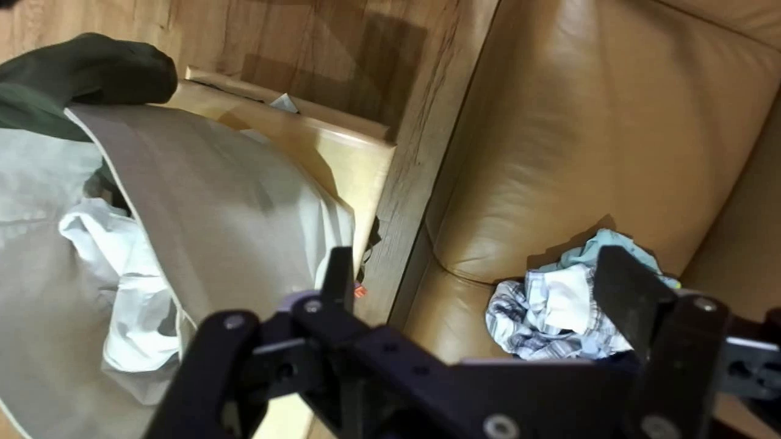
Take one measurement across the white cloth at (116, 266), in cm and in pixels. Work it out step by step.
True size ≈ 26.8 cm
Edge pixels: (93, 198), (152, 370)
Apparent size = √((152 - 93)² + (370 - 198)²) = 182 px
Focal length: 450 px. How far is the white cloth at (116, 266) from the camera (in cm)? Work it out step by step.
Depth = focal length × true size / apparent size = 450 × 26.8 / 182 = 66.3 cm
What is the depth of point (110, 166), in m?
0.456
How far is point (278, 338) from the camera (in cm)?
11.2
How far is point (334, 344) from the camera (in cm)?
9.7
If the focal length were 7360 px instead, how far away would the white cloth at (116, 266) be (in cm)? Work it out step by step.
Depth = focal length × true size / apparent size = 7360 × 26.8 / 182 = 1083.8 cm
